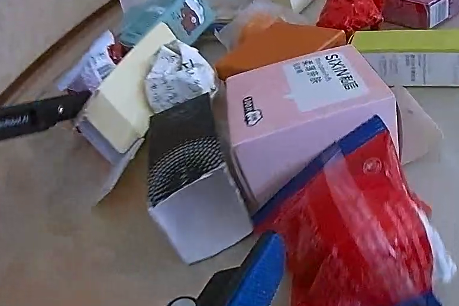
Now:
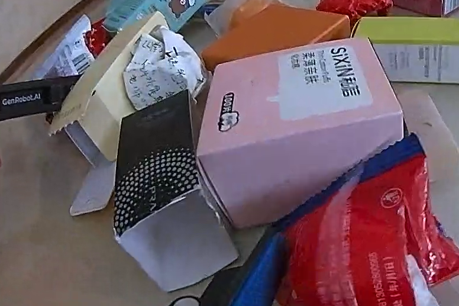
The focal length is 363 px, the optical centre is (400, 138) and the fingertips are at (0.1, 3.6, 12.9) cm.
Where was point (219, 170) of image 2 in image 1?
[249, 154]
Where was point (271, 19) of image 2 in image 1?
[276, 34]
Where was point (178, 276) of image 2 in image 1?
[199, 247]
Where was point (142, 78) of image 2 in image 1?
[162, 86]
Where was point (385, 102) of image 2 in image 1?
[380, 91]
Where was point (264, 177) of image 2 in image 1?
[289, 157]
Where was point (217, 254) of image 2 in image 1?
[235, 227]
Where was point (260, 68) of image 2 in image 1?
[270, 75]
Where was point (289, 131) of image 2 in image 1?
[307, 119]
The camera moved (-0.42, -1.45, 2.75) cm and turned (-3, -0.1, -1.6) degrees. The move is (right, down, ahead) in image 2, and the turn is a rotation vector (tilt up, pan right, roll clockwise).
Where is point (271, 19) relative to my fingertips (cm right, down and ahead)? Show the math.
Match in image 1: (276, 34)
Lens distortion: too large to triangulate
Depth by eye ≈ 21.8 cm
Right of the camera ≈ -8.4 cm
Down from the camera ≈ -7.8 cm
Offset = (right, down, depth) − fingertips = (-8.4, -7.8, 21.8) − (0.1, 3.6, 12.9) = (-8.5, -11.4, 8.9) cm
Would the fingertips close on that exact spot? no
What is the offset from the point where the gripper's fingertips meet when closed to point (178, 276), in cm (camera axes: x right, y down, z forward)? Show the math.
Match in image 1: (199, 247)
Lens distortion: too large to triangulate
Depth by eye ≈ 11.6 cm
Right of the camera ≈ -8.8 cm
Down from the camera ≈ 5.4 cm
Offset = (right, down, depth) − fingertips = (-8.8, 5.4, 11.6) − (0.1, 3.6, 12.9) = (-8.9, 1.8, -1.3) cm
Would the fingertips close on that exact spot? no
